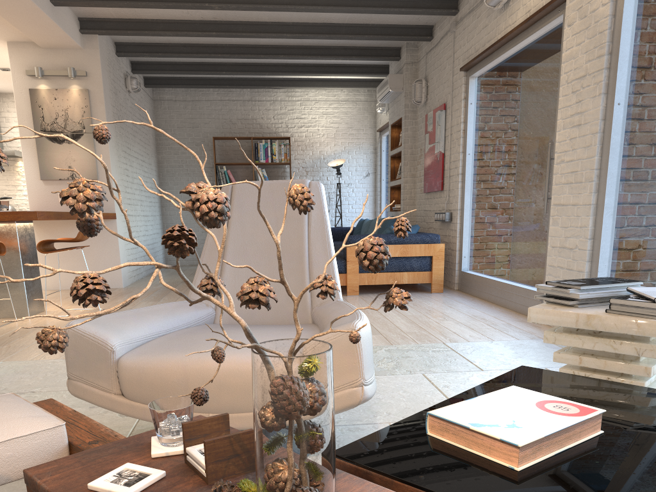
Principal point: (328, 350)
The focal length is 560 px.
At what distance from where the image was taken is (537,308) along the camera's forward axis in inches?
81.4

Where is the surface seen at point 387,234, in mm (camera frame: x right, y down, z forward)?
(635, -1237, 5989)

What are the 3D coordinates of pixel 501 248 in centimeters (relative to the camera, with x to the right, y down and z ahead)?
(164, -96, 529)

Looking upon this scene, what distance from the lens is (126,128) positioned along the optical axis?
24.9 ft

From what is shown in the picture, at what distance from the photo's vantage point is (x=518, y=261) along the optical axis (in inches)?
194

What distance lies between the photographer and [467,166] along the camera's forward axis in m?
5.94

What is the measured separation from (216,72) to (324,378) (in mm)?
8587

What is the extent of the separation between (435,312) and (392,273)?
1.24 metres

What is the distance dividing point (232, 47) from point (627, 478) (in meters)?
7.76

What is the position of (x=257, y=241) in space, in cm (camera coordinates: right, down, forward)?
(-30, -46, 237)

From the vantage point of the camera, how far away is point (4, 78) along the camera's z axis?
312 inches

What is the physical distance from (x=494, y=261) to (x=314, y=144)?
18.9 ft

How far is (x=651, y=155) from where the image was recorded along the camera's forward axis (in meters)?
3.21

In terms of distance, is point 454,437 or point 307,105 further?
point 307,105

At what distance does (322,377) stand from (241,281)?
65.4 inches

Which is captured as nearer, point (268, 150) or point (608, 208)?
point (608, 208)

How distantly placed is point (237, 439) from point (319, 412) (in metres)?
0.28

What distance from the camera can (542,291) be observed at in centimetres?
220

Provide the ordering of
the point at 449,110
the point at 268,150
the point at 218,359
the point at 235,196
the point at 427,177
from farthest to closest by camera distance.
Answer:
1. the point at 268,150
2. the point at 427,177
3. the point at 449,110
4. the point at 235,196
5. the point at 218,359

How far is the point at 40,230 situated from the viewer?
6784 mm

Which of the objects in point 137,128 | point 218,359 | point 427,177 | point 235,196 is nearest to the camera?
point 218,359

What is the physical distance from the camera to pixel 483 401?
1354 millimetres

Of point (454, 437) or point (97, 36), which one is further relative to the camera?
point (97, 36)
